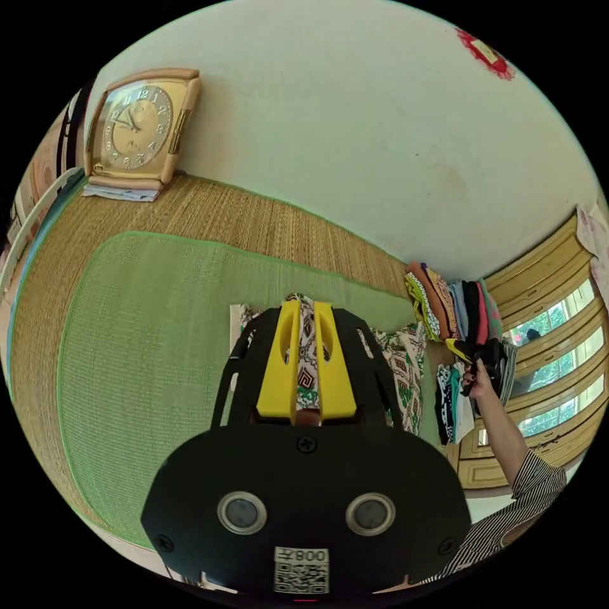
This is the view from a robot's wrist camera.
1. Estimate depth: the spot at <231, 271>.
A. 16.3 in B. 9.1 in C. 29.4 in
A
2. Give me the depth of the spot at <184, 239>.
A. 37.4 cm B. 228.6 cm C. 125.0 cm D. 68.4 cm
A
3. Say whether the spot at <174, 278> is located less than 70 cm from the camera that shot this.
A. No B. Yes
B
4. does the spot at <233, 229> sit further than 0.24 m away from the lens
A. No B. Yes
B
